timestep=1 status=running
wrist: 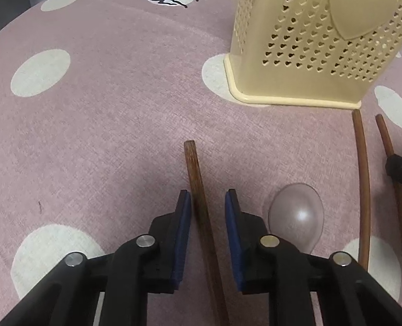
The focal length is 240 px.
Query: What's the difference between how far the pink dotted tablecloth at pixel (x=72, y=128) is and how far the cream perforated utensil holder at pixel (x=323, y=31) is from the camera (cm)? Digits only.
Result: 3.2
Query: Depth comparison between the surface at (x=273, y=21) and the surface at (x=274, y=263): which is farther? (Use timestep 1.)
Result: surface at (x=273, y=21)
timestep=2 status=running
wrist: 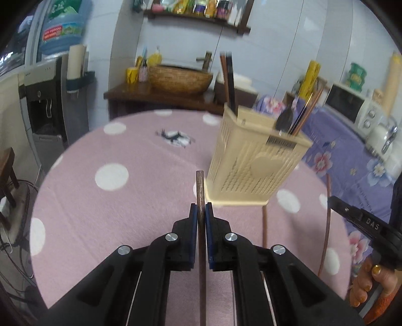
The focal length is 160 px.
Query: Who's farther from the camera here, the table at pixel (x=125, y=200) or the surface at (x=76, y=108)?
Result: surface at (x=76, y=108)
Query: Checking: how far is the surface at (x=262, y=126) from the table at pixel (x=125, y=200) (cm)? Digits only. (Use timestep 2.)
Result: 25.8
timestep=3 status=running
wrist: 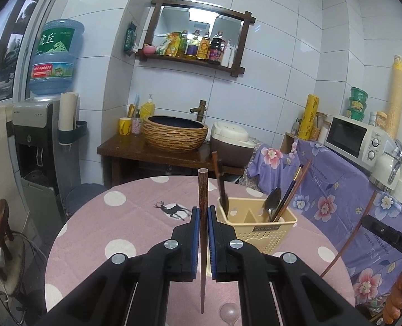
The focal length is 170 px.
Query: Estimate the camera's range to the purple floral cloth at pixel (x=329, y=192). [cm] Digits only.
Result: 73.3
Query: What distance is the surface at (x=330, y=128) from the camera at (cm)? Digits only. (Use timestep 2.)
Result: 64.9
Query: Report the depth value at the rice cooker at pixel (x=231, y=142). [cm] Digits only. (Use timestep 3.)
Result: 79.5
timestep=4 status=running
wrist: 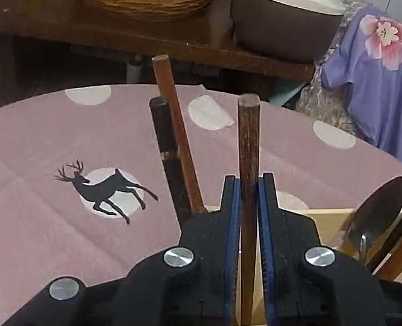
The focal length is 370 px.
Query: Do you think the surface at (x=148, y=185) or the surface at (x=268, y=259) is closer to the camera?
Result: surface at (x=268, y=259)
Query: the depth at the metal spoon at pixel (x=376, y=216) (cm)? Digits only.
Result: 19.9
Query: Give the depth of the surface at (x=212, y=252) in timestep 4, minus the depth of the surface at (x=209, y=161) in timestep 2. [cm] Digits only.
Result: -26.7
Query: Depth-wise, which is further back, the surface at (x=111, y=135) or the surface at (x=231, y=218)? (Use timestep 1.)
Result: surface at (x=111, y=135)
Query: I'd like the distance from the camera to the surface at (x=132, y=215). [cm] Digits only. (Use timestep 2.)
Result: 21.1
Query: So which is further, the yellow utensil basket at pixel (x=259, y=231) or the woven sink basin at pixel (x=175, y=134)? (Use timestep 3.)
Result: woven sink basin
